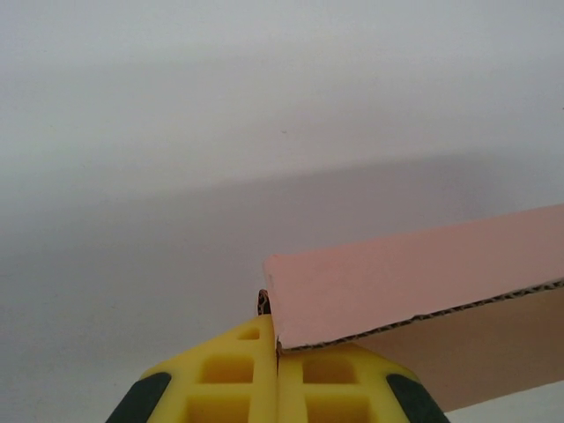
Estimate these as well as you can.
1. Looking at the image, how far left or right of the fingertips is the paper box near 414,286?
right by 1.1 in
